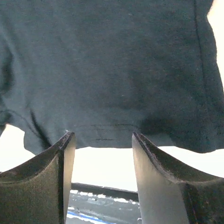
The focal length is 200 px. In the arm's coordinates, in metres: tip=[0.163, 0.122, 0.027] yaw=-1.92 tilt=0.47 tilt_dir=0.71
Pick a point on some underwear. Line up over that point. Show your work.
Underwear: pixel (91, 60)
Spot straight below the gripper: (113, 120)
Error right in the image ≈ -0.017 m
Error up in the image ≈ 0.048 m
Image right, in the arm's axes = (cos(yaw), sin(yaw)) = (cos(-1.92), sin(-1.92)) = (-0.342, -0.940)
Image up, in the arm's axes = (-sin(yaw), cos(yaw)) = (0.940, -0.342)
Move = error right × image right + error up × image up = -0.017 × (-0.342, -0.940) + 0.048 × (0.940, -0.342) = (0.051, 0.000) m
Goal = tip + move = (0.163, 0.122) + (0.051, 0.000) = (0.214, 0.122) m
Length of the move = √(0.051² + 0.000²) = 0.051 m
Lined up to begin with (within 0.02 m)? 0.051 ≥ 0.02, so no
